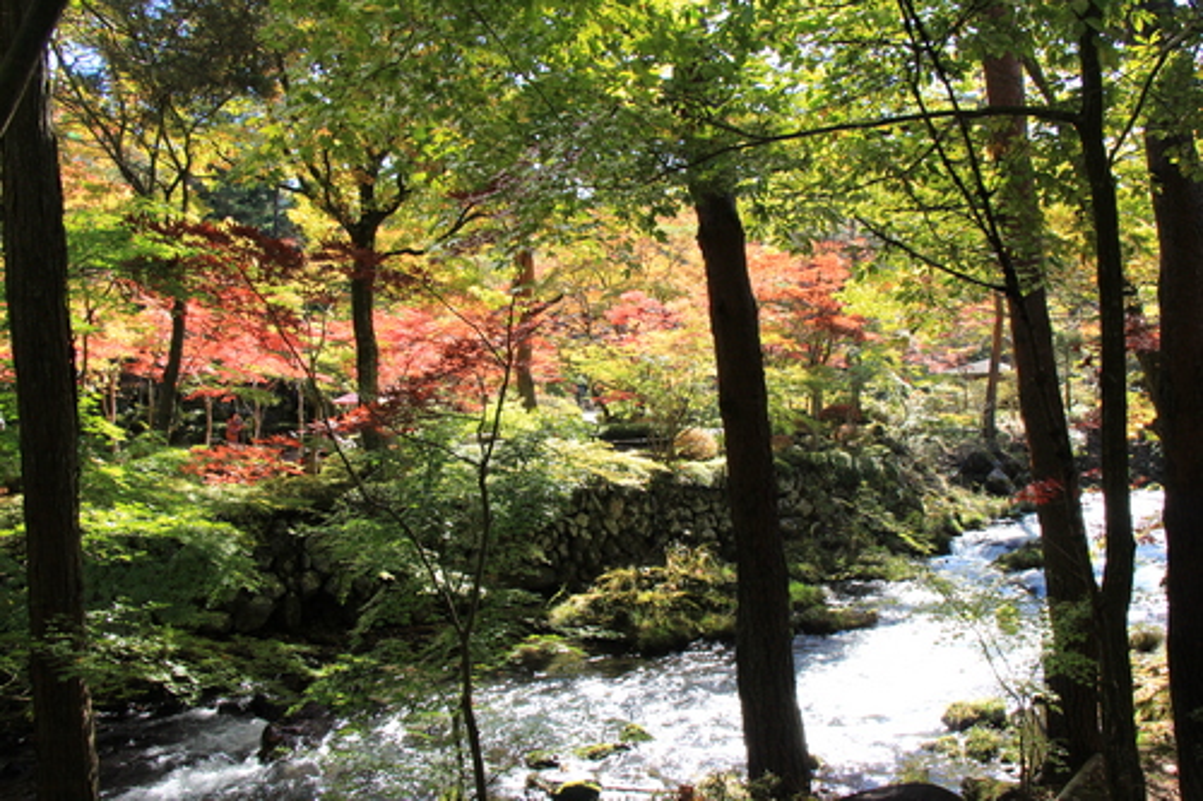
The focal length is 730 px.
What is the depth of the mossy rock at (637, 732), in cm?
572.5
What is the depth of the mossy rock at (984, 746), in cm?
525.8
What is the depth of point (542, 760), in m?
5.328
